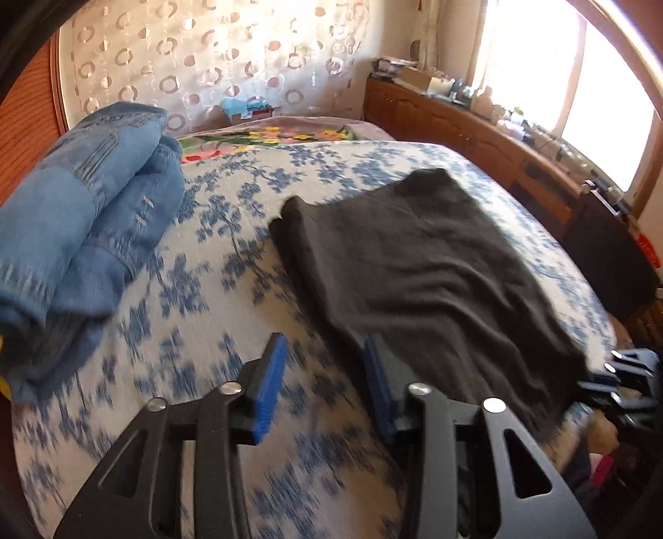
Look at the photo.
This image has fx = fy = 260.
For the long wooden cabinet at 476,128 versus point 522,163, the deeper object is the long wooden cabinet at 476,128.
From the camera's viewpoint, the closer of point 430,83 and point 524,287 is point 524,287.
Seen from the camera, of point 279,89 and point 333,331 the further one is point 279,89.
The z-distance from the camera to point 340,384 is 13.5 cm.
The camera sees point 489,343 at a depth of 14.6 cm.
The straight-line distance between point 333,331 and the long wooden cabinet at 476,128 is 156.2 cm.
